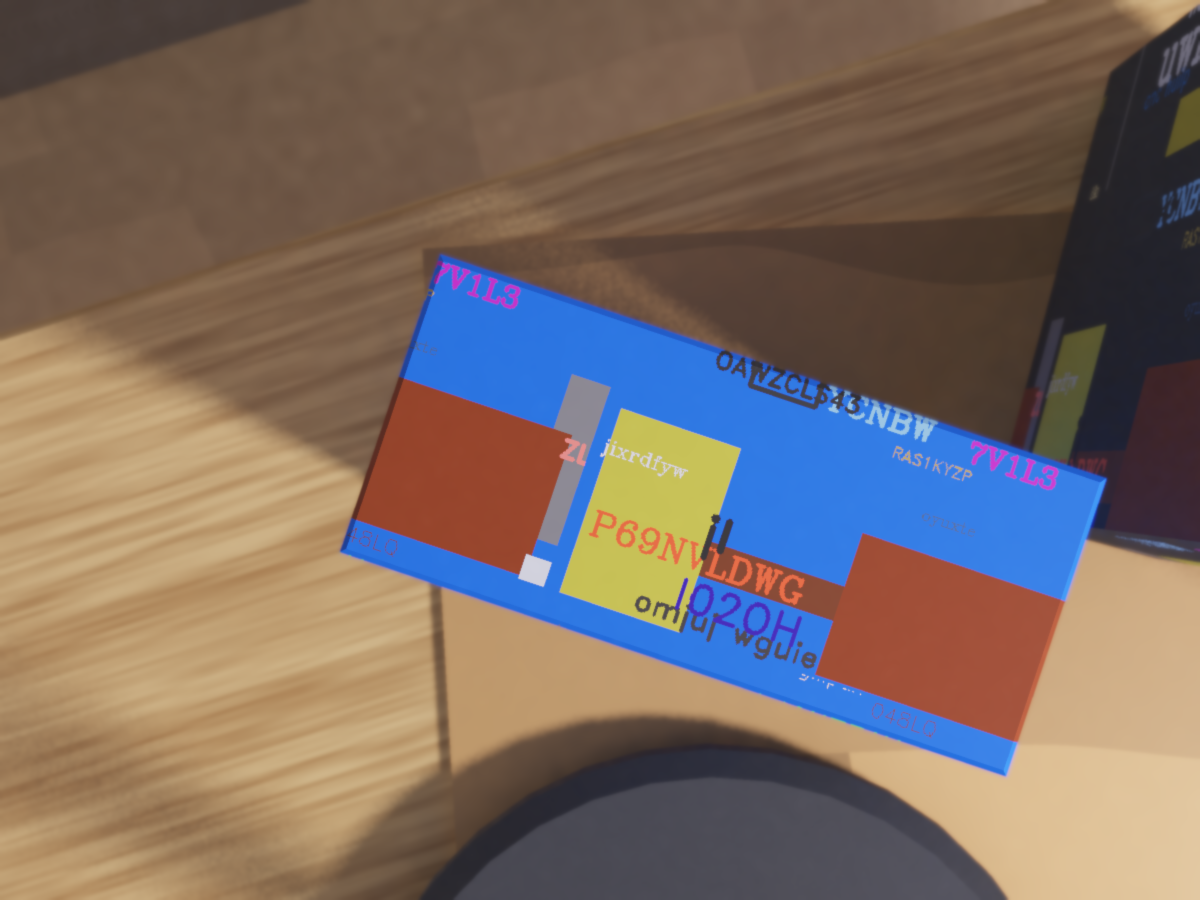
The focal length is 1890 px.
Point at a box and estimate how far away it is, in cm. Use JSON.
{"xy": [723, 515], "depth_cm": 24.1}
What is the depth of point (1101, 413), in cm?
33.4
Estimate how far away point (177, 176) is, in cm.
126.7
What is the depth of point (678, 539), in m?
0.241
